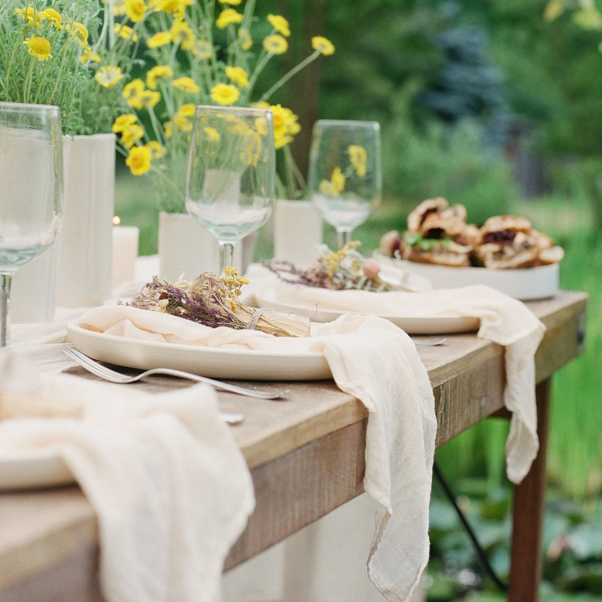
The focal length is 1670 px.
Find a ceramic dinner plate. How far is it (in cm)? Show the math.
Pixel: (198, 358)
Endpoints: (70, 342), (329, 373)
Size in pixels = √((329 - 70)² + (373 - 342)²) = 261 px
Real size ≈ 23.2 cm
Depth = focal length · real size / size in pixels = 1670 · 23.2 / 261 = 148.4 cm
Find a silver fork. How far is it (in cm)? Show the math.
Pixel: (161, 370)
Endpoints: (63, 352), (283, 397)
Size in pixels = √((283 - 63)² + (397 - 352)²) = 225 px
Real size ≈ 19.4 cm
Depth = focal length · real size / size in pixels = 1670 · 19.4 / 225 = 144.0 cm
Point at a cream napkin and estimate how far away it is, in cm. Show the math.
Pixel: (387, 427)
Endpoints: (107, 306), (427, 491)
Size in pixels = √((427 - 107)² + (491 - 306)²) = 370 px
Real size ≈ 33.2 cm
Depth = focal length · real size / size in pixels = 1670 · 33.2 / 370 = 149.8 cm
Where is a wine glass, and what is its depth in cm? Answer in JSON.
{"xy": [4, 191], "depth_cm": 141.2}
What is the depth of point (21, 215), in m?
1.431
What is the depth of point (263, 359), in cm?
147.3
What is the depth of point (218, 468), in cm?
118.0
